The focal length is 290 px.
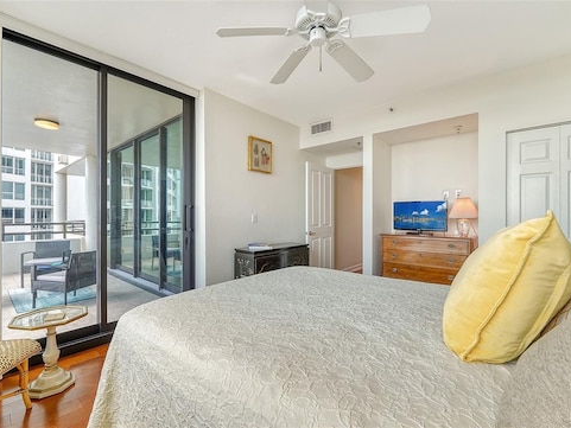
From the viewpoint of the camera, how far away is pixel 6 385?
6.16ft

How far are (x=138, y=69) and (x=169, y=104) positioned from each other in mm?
557

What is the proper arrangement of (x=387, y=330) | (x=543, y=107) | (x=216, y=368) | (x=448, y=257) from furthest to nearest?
(x=448, y=257) → (x=543, y=107) → (x=387, y=330) → (x=216, y=368)

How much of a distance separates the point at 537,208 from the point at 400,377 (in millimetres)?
3114

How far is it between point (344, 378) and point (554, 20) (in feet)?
9.75

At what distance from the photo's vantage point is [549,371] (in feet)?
1.76

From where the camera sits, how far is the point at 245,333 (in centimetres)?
103

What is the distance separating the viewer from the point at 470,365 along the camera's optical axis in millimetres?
798

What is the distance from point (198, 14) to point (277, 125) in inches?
85.7

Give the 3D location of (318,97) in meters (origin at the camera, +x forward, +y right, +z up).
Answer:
(3.51, 0.40, 1.42)

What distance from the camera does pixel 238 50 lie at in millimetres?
2482

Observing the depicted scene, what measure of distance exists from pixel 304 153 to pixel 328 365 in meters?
4.10

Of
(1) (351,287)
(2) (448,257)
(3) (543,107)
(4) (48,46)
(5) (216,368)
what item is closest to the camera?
(5) (216,368)

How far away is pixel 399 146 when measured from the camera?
171 inches

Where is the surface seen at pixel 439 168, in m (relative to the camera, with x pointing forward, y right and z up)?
(4.00, 2.11, 0.62)

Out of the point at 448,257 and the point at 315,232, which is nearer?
the point at 448,257

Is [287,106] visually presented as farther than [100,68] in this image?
Yes

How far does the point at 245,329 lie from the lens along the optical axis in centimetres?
107

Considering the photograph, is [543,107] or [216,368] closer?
[216,368]

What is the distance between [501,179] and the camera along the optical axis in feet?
9.90

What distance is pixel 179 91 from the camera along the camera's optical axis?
10.2ft

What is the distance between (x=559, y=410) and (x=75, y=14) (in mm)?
3046

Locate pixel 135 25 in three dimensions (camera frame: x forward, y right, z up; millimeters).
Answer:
(2157, -1141, 1436)
